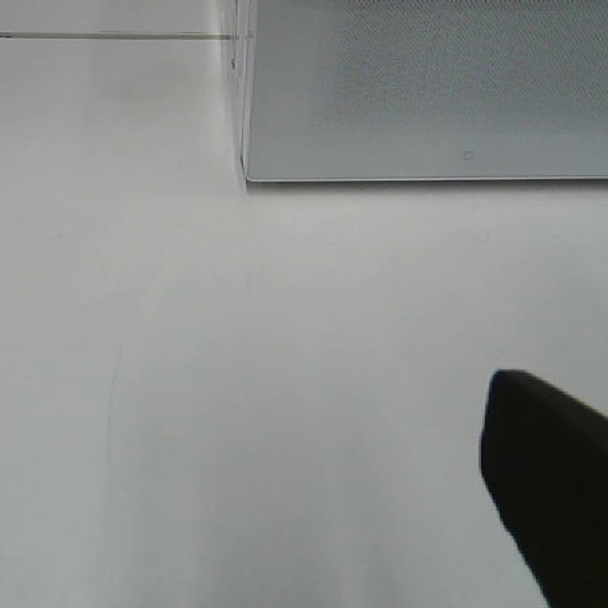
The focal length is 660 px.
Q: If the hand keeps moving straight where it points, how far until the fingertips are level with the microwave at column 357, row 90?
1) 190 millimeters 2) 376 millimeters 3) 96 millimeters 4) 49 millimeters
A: 2
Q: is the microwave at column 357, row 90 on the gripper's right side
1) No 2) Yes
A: 2
